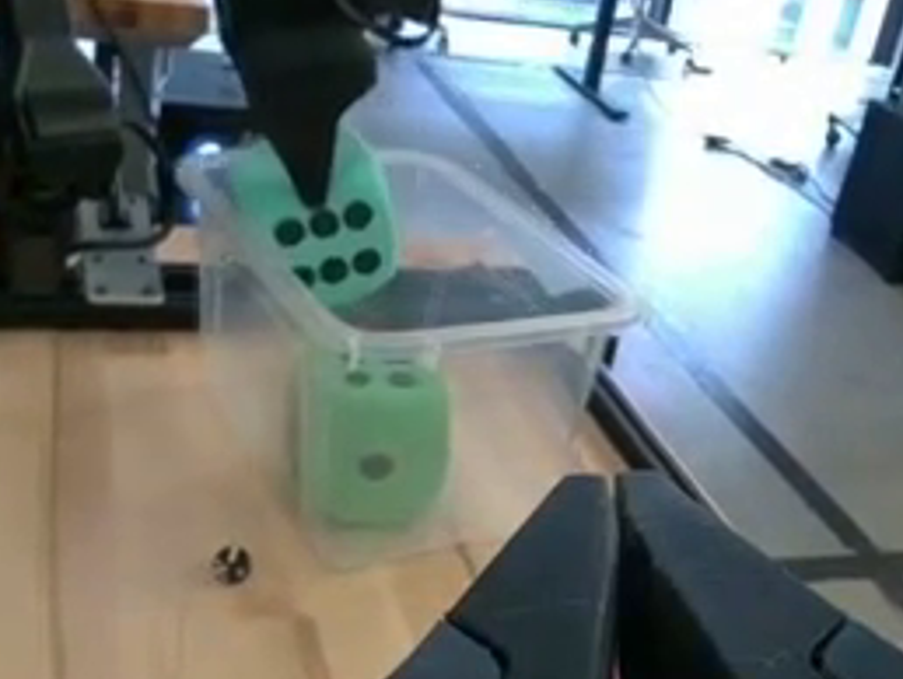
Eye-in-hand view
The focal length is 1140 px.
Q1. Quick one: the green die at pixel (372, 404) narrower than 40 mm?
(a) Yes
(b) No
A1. (b) No

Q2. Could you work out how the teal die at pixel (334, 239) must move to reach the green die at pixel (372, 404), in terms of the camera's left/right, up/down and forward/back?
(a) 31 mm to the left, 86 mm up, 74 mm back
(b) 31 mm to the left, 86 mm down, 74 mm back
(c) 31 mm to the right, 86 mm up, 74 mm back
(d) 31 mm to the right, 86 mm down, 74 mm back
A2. (d) 31 mm to the right, 86 mm down, 74 mm back

